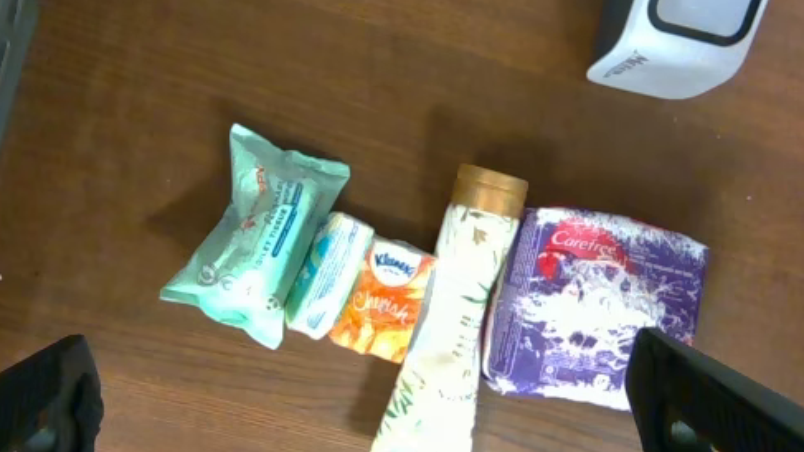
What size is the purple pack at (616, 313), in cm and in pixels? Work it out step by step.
Actual span: about 13.2 cm
Edge pixels: (495, 294), (695, 326)
Apparent span = sqrt((695 - 495)^2 + (326 - 294)^2) = 203 px
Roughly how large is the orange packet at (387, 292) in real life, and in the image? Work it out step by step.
Actual span: about 7.4 cm
Edge pixels: (364, 352), (406, 244)
Apparent span = sqrt((406 - 364)^2 + (352 - 244)^2) = 116 px
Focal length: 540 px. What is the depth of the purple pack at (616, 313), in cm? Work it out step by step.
Distance from the camera = focal length * actual span / apparent span = 540 * 13.2 / 203 = 35.1 cm
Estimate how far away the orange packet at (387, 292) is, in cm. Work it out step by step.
Distance from the camera = focal length * actual span / apparent span = 540 * 7.4 / 116 = 34.4 cm
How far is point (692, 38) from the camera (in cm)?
34.8
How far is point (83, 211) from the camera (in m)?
0.352
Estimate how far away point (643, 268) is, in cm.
34.0
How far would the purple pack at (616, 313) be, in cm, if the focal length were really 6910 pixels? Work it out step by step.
Distance from the camera = focal length * actual span / apparent span = 6910 * 13.2 / 203 = 449.3 cm
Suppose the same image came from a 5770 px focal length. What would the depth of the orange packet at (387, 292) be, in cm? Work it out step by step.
Distance from the camera = focal length * actual span / apparent span = 5770 * 7.4 / 116 = 368.1 cm
